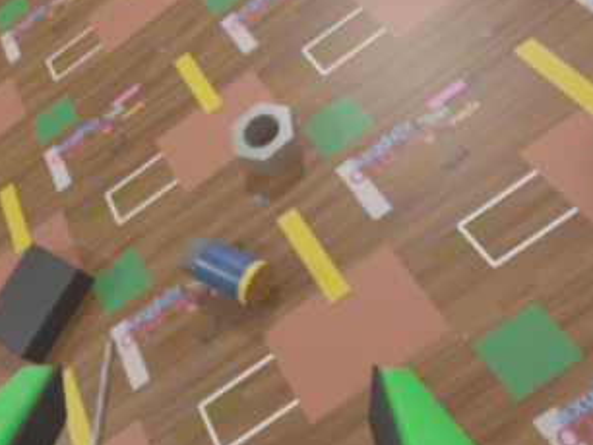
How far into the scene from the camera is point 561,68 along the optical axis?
34.2 cm

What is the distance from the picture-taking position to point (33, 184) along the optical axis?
0.451m

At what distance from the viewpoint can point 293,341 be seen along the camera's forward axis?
32.9 cm

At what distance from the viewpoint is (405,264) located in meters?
0.326

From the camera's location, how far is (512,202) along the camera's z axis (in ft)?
1.050

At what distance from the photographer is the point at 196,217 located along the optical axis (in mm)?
386
